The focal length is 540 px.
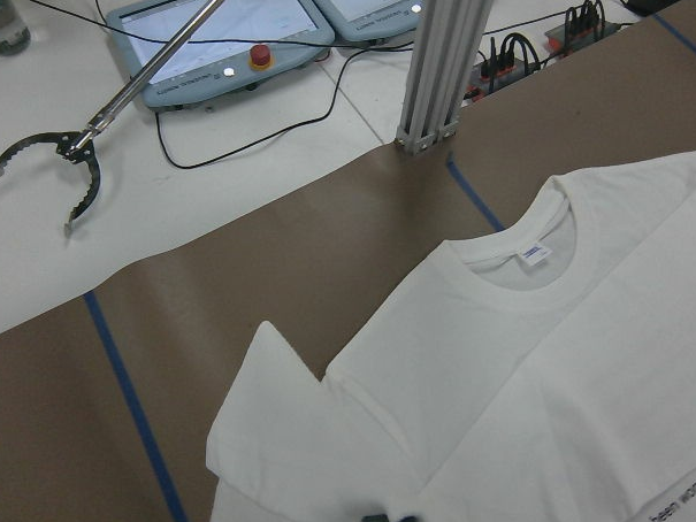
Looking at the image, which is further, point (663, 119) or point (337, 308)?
point (663, 119)

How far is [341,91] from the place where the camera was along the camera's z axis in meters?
0.80

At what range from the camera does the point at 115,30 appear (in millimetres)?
809

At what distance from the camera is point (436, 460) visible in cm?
46.3

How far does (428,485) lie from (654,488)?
0.19 m

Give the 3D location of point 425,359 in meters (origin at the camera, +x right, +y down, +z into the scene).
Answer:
(0.073, 0.093, 0.505)

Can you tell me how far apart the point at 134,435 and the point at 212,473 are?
7.8cm

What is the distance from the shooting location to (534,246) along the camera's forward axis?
564mm

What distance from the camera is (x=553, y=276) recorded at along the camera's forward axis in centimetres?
54.9

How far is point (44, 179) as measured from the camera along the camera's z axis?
0.71 m

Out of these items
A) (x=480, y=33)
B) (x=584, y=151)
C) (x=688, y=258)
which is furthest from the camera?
(x=584, y=151)

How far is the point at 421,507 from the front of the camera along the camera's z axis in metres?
0.45

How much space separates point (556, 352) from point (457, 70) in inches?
11.45

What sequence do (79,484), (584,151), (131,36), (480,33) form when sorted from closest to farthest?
1. (79,484)
2. (480,33)
3. (584,151)
4. (131,36)

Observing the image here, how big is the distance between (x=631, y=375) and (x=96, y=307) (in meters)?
0.52

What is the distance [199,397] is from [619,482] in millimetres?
374

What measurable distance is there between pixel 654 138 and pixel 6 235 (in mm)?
805

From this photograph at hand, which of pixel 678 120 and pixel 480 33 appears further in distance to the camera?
pixel 678 120

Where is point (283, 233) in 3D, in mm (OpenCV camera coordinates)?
(-68, -29, 566)

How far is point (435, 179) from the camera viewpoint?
1.975 feet

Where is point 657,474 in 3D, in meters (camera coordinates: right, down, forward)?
(0.267, 0.185, 0.458)

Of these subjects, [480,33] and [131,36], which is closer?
[480,33]

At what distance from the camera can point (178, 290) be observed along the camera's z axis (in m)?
0.53
